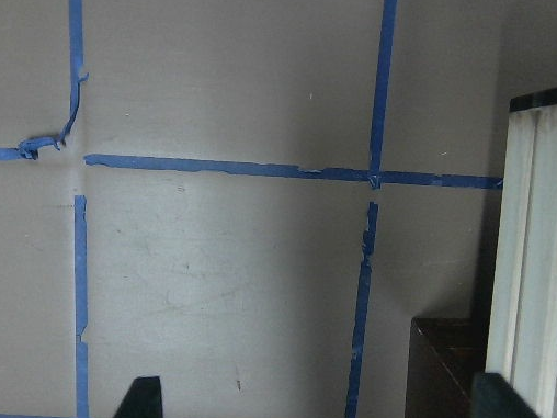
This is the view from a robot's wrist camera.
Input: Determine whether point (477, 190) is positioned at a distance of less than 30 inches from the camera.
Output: yes
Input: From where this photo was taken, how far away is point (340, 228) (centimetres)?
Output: 42.5 centimetres
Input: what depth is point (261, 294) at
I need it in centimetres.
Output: 43.4 centimetres
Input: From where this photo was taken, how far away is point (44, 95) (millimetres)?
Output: 396 millimetres
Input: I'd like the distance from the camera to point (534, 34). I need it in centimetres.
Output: 39.8 centimetres
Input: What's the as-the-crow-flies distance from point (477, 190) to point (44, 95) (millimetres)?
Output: 357 millimetres
